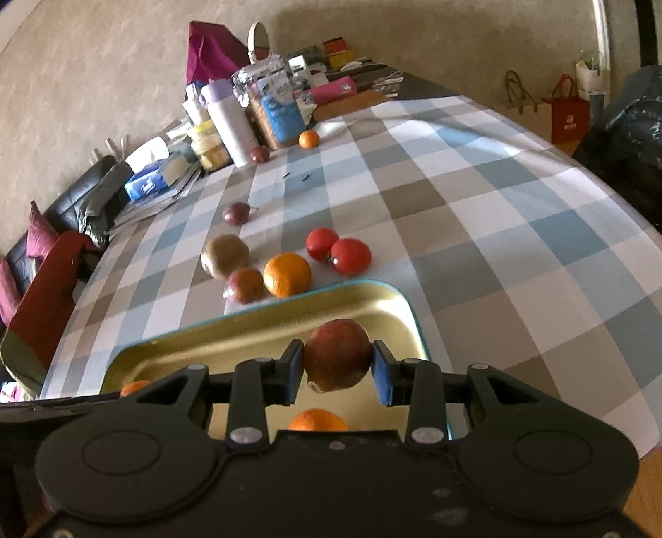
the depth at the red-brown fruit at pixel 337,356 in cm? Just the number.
12.3
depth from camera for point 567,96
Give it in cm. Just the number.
137.8
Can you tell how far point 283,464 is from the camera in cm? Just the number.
4.9
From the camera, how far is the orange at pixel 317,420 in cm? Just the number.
15.9
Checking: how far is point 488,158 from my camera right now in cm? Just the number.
35.1
